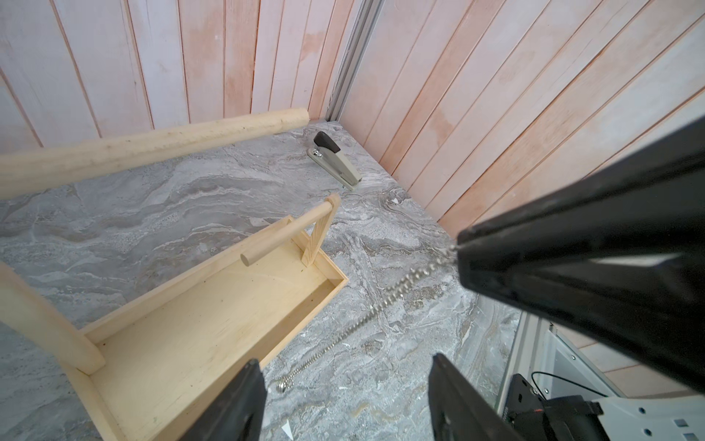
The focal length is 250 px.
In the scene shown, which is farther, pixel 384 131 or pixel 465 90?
pixel 384 131

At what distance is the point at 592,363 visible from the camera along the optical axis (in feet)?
1.889

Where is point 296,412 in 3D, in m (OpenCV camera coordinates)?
(-0.062, 0.216, 0.305)

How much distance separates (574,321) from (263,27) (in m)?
0.599

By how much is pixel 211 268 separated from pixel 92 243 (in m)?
0.151

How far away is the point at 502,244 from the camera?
0.071 m

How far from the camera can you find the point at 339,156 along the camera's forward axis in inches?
22.49

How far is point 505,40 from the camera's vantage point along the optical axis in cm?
48.4

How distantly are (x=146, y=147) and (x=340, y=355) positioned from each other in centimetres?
33.1

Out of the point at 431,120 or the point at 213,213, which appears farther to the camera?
the point at 431,120

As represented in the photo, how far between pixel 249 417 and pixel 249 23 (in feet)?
1.863

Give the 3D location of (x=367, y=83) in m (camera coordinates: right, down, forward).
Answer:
(0.060, -0.369, 0.686)

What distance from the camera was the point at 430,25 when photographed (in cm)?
55.1

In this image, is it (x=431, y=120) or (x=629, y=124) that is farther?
(x=431, y=120)

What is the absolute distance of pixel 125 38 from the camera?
0.348m

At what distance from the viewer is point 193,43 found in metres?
0.411

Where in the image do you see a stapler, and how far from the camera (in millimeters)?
[338, 164], 576 millimeters

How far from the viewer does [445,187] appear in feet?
2.150

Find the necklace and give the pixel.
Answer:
(384,301)
